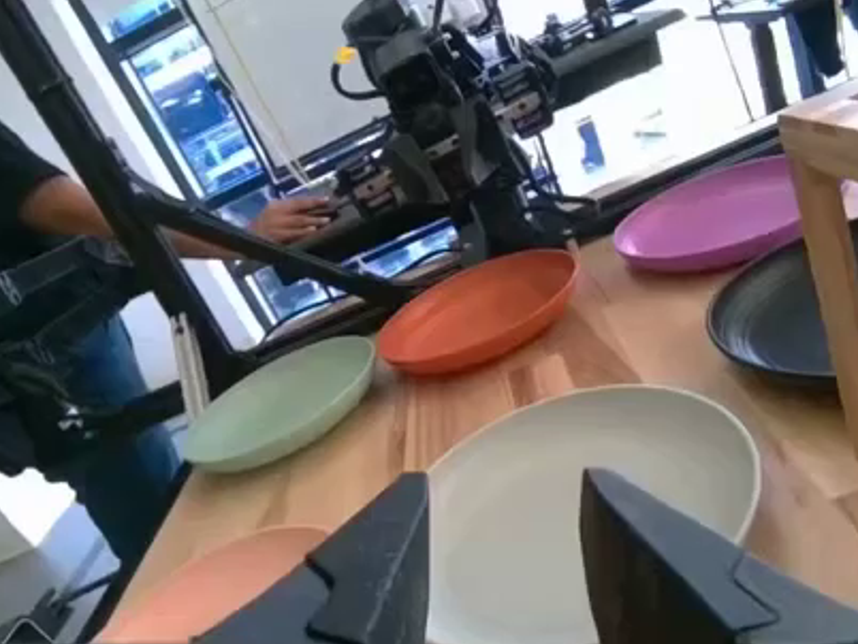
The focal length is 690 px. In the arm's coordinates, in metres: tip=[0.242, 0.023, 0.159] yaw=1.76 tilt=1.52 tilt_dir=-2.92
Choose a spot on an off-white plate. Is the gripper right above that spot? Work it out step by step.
Off-white plate: at (517, 521)
Going straight down, the gripper lands: below the picture
Gap right in the picture ≈ -0.037 m
Gap up in the picture ≈ 0.230 m
Picture right, in the arm's axes = (cos(yaw), sin(yaw)) = (cos(1.76), sin(1.76)) = (-0.188, 0.982)
Picture up, in the arm's axes = (-sin(yaw), cos(yaw)) = (-0.982, -0.188)
Move = gap right × picture right + gap up × picture up = -0.037 × (-0.188, 0.982) + 0.230 × (-0.982, -0.188) = (-0.219, -0.080) m
New position = tip + move = (0.242, 0.023) + (-0.219, -0.080) = (0.023, -0.057) m
Distance to move = √((-0.219)² + (-0.080)²) = 0.233 m
Lined up (within 0.02 m)? 0.233 ≥ 0.02, so no
